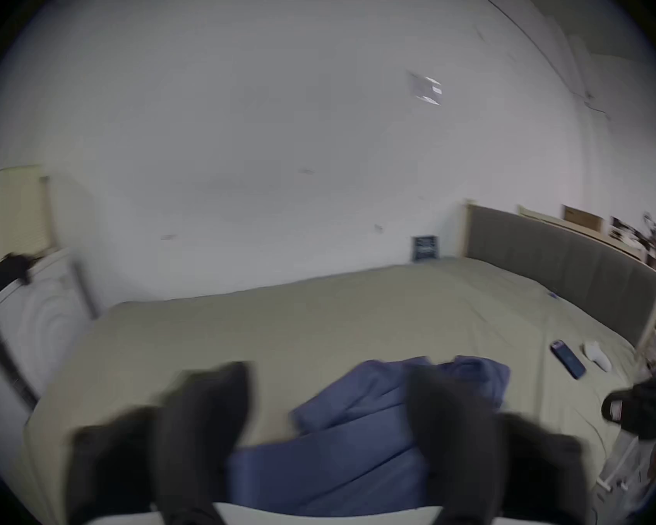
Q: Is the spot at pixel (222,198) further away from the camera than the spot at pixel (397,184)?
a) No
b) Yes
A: a
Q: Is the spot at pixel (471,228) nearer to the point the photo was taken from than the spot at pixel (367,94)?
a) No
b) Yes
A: a
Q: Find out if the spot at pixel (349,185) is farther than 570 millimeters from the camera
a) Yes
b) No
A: a
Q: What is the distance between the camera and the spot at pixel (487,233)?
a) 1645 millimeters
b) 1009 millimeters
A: b
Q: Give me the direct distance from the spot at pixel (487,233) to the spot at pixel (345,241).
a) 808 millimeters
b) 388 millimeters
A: a
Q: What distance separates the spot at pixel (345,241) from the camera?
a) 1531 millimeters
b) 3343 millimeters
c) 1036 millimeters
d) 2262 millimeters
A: c
